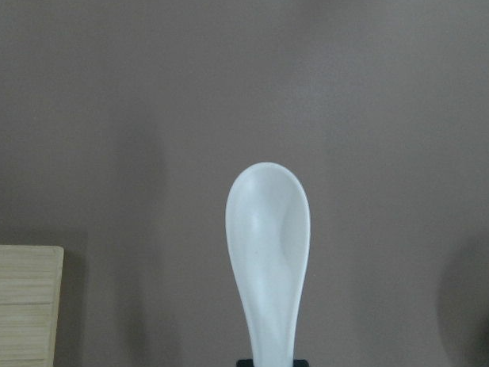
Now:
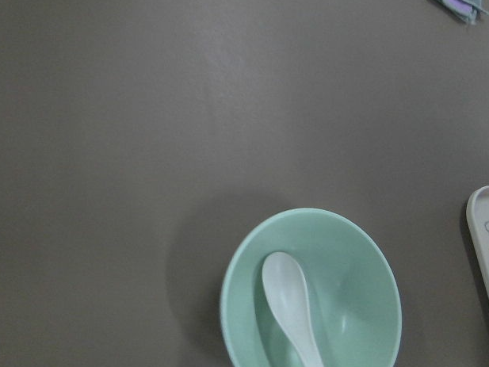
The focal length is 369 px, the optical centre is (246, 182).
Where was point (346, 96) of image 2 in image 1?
out of view
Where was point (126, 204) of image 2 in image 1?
[399, 250]
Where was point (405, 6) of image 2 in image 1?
out of view
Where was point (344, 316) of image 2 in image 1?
out of view
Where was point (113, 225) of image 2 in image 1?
[391, 270]
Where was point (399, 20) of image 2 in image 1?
out of view
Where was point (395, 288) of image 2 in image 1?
out of view
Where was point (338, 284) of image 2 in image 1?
out of view
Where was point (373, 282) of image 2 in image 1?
out of view
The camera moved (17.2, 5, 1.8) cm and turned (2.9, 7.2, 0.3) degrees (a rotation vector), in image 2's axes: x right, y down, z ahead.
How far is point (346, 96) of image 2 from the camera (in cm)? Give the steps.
Same point in image 1: out of view, so can't triangulate
Estimated depth ~ 37.0 cm
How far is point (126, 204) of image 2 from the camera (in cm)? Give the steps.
Same point in image 1: (399, 250)
Lens distortion: small
With the camera's turn undone = (399, 250) rotated by (-2.9, -7.2, -0.3) degrees = (349, 266)
Shift in x = 349 - 126 = 223 px
Pixels from centre = 349 - 246 = 103 px
Depth = (focal length * move right - pixels from centre * move ahead) / shift = (369 * 17.2 - 103 * 1.8) / 223 = (6346.8 - 185.4) / 223 = 6161.4 / 223 = 27.6 cm
